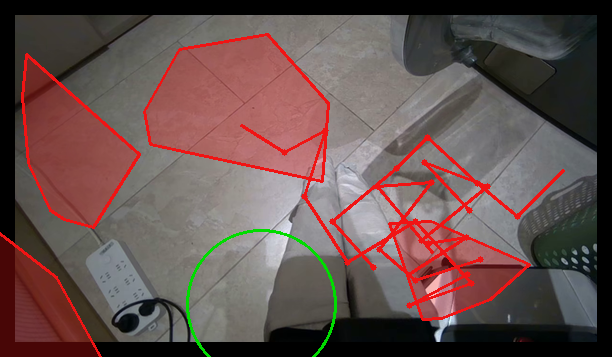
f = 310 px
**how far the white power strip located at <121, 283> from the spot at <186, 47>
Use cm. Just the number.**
72.1

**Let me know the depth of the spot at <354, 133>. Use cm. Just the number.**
88.9

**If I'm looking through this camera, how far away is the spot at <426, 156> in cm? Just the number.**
86.4

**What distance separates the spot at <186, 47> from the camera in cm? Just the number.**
98.9

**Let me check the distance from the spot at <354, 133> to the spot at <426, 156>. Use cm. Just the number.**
21.0

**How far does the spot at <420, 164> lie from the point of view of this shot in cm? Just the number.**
85.7

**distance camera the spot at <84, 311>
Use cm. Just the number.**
72.2

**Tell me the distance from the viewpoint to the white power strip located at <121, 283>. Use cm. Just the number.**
73.8

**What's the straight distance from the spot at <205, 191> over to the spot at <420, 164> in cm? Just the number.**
59.2

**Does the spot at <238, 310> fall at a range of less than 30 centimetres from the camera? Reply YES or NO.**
NO.

